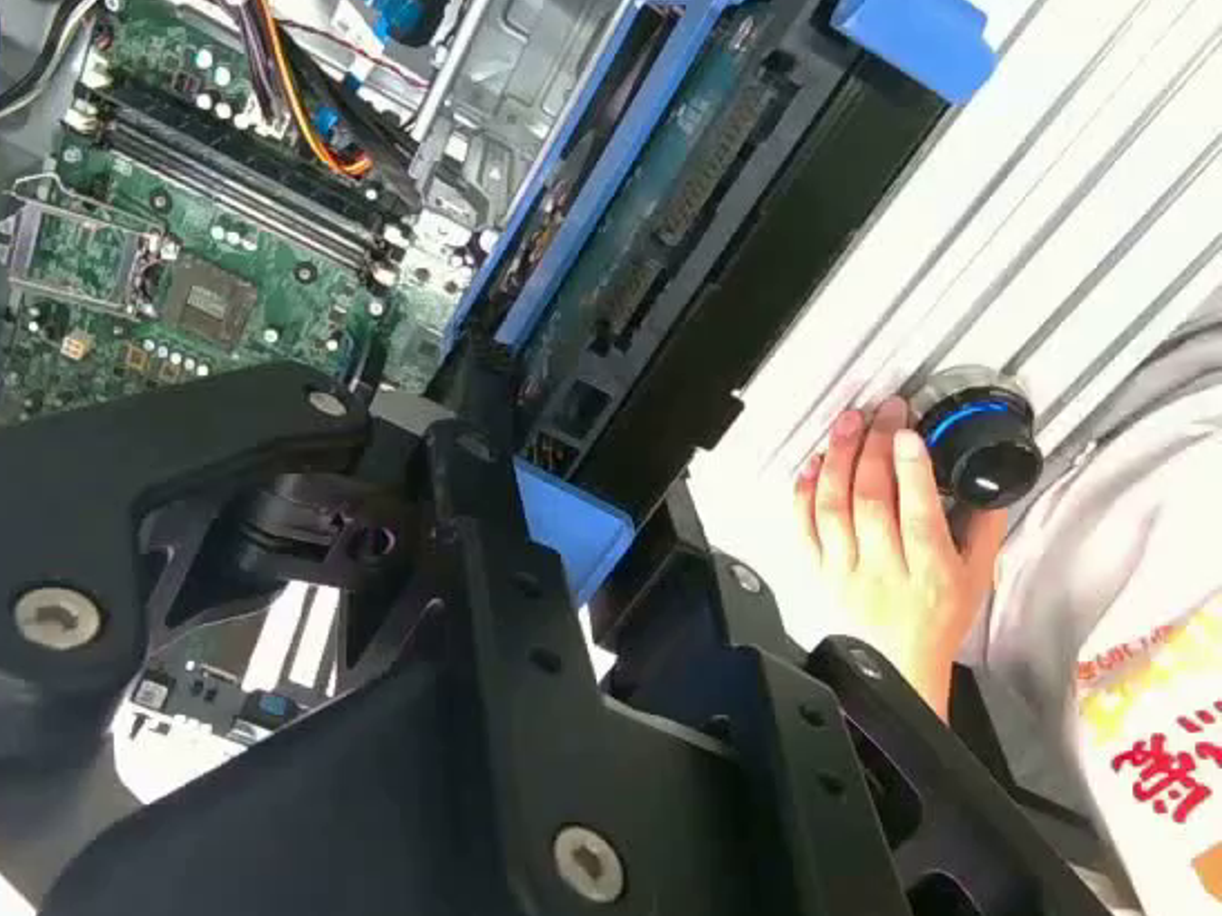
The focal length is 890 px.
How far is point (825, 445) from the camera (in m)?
0.504
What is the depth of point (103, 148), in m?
0.404
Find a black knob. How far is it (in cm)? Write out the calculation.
Location: (977, 414)
Edge pixels: (956, 370), (1007, 506)
Size in the image = √((1007 - 956)² + (506 - 370)²) = 145 px
Actual size ≈ 7.6 cm
Depth = focal length × actual size / size in the image = 890 × 7.6 / 145 = 46.6 cm
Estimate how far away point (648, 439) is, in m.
0.120
